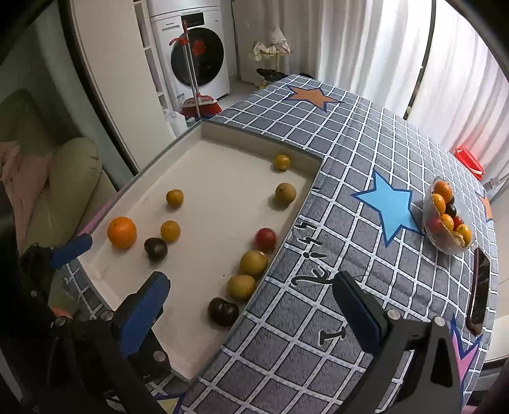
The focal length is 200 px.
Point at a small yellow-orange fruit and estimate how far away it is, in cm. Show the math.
Location: (170, 230)
Opposite edges: (162, 223), (178, 238)
Span in the image = √((178 − 162)² + (238 − 223)²) = 22 px
True span ≈ 2.4 cm
Depth = focal length × true span ÷ span in the image = 200 × 2.4 ÷ 22 = 21.8 cm
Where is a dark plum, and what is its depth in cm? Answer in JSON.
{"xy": [155, 249], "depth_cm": 18.7}
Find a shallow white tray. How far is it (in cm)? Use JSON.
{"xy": [197, 178], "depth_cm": 26.5}
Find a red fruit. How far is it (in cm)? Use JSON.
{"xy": [266, 239], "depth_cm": 19.7}
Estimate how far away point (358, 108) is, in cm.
38.4
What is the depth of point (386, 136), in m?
0.325
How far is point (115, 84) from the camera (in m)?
0.526
